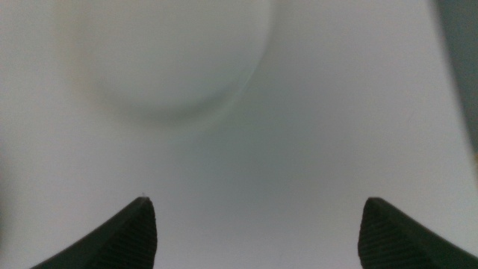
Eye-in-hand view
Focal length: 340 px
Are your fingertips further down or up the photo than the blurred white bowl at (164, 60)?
Down
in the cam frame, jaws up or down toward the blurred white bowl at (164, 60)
up
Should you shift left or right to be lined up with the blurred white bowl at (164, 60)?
left
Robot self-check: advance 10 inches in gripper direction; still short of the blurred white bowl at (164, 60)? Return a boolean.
False
